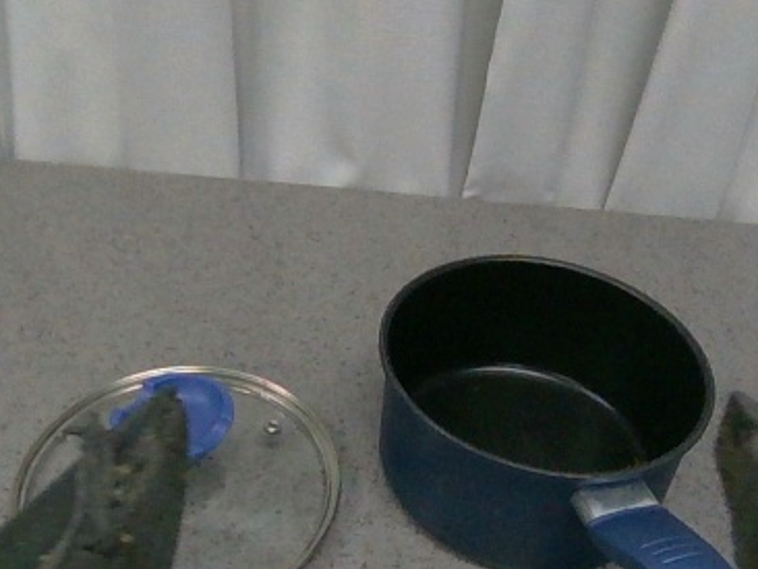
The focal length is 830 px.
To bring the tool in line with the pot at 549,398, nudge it right.
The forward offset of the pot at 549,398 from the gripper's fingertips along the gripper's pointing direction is 13 inches.
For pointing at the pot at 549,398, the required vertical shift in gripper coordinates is down.
